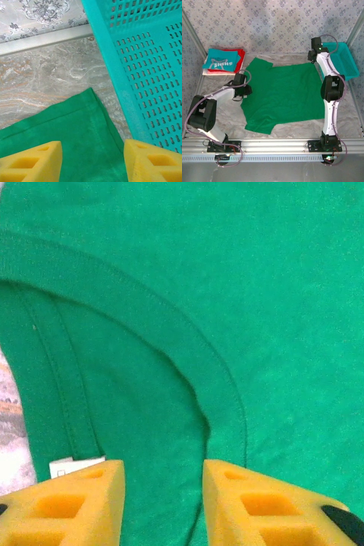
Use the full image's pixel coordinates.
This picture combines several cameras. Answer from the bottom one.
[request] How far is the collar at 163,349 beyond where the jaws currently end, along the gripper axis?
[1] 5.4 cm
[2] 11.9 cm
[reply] [1] 5.4 cm
